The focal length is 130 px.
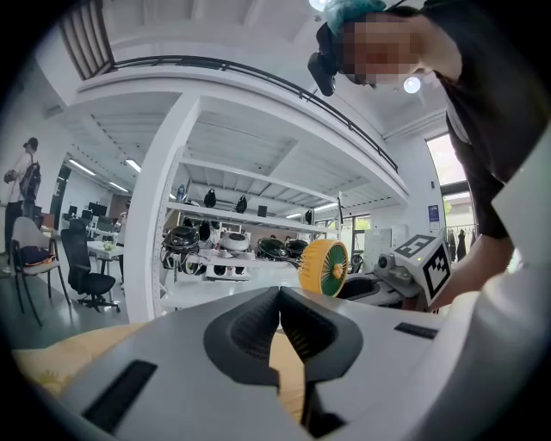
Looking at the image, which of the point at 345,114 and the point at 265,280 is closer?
the point at 265,280

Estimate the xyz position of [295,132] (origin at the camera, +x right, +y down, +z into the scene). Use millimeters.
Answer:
(218, -1150, 1491)

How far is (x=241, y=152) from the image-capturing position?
7.740ft

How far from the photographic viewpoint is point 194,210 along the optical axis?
969 mm

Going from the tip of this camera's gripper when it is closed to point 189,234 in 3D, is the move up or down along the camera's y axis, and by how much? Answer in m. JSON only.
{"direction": "down", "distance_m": 0.071}

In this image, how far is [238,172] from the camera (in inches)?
45.79

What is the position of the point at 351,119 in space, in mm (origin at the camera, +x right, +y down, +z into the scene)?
(1955, -2736, 2708)

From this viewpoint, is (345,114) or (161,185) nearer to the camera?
(161,185)

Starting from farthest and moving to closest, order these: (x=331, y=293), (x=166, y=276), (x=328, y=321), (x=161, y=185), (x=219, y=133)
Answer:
(x=219, y=133)
(x=166, y=276)
(x=161, y=185)
(x=331, y=293)
(x=328, y=321)

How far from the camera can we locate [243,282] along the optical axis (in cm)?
167.2

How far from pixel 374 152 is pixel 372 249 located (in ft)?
9.588

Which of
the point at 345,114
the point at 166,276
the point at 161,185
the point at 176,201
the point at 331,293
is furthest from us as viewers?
the point at 345,114

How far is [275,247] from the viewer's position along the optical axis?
4.595ft

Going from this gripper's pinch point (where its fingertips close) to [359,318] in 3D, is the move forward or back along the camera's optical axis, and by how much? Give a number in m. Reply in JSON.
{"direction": "back", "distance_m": 0.054}

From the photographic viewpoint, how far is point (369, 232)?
147.66 inches

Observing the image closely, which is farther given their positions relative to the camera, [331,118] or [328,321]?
[331,118]

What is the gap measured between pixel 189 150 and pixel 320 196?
2.742 metres

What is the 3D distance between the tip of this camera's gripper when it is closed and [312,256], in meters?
0.059

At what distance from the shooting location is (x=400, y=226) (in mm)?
2987

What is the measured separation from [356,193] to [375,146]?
1.455 metres

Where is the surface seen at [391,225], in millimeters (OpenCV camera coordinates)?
(3557, 136, 3381)

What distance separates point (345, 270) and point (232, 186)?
165.2cm

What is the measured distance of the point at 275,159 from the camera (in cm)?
252.8

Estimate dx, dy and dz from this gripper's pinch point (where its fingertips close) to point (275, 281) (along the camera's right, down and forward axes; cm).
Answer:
(-5.3, 88.7, 181.2)

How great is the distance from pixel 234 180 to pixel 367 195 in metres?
3.996

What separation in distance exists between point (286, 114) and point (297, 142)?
527 millimetres

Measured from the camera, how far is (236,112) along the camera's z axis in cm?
122.2
